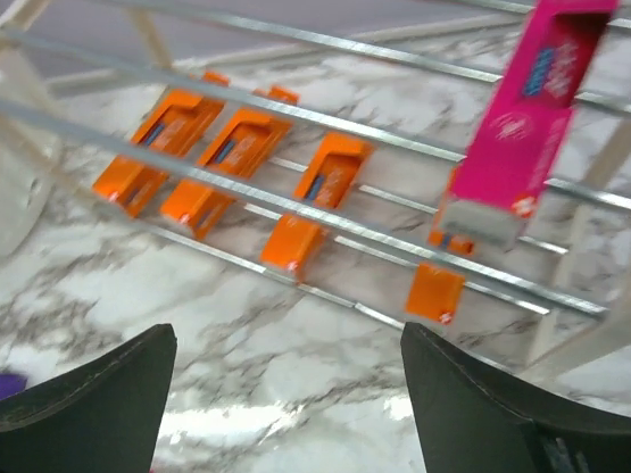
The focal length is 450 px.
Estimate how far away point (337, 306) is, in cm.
41.5
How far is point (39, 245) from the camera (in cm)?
49.1
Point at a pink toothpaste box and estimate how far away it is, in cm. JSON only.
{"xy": [491, 199], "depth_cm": 18.4}
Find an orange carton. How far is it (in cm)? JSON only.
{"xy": [181, 118], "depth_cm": 45.6}
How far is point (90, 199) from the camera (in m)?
0.459
